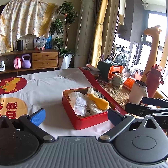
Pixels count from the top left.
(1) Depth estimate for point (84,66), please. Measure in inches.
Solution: About 80.5 in.
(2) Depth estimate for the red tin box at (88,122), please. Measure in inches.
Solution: About 12.6 in.
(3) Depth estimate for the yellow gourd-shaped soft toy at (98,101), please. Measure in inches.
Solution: About 15.2 in.
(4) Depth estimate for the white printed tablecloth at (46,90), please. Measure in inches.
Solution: About 20.1 in.
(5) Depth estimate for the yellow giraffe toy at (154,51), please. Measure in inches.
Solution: About 34.8 in.
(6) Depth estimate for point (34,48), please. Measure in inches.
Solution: About 65.7 in.
